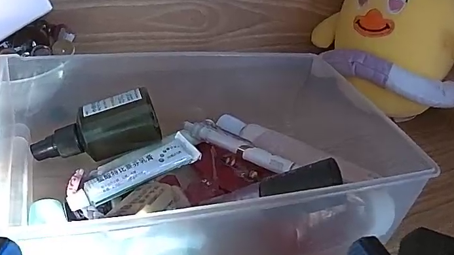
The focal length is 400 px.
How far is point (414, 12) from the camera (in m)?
0.326
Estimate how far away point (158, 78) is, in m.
0.300
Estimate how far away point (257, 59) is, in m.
0.316
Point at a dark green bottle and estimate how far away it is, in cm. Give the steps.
Location: (114, 126)
Endpoints: (84, 104), (103, 160)
Size in pixels = sqrt((103 - 84)^2 + (160 - 104)^2) = 59 px
True size: about 4.1 cm
Depth = focal length * true size / size in pixels = 400 * 4.1 / 59 = 27.8 cm
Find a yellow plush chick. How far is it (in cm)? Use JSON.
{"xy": [398, 31], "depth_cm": 33.7}
